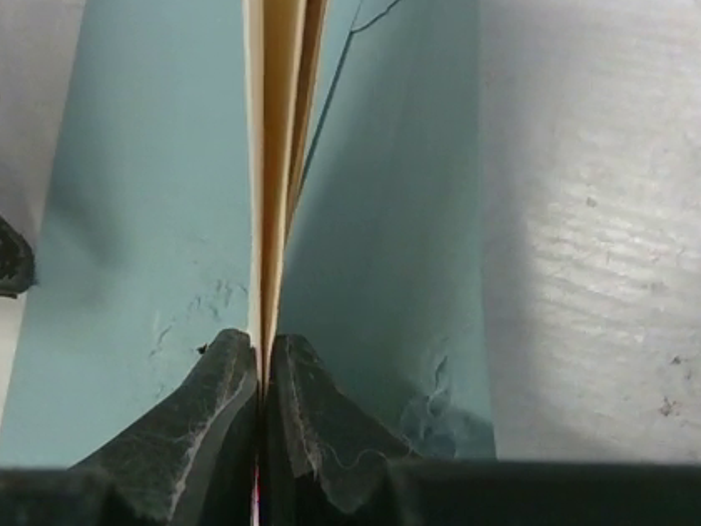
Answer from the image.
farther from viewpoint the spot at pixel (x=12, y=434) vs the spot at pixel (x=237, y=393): spot at pixel (x=12, y=434)
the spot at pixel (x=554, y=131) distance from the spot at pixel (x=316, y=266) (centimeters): 6.2
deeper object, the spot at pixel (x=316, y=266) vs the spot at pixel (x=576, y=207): spot at pixel (x=316, y=266)
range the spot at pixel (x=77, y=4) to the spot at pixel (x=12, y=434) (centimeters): 13.8
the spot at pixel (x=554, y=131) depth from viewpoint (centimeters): 15.7
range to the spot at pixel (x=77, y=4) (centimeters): 22.1
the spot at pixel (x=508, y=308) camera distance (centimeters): 15.7
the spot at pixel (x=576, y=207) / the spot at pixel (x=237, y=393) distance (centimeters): 8.4
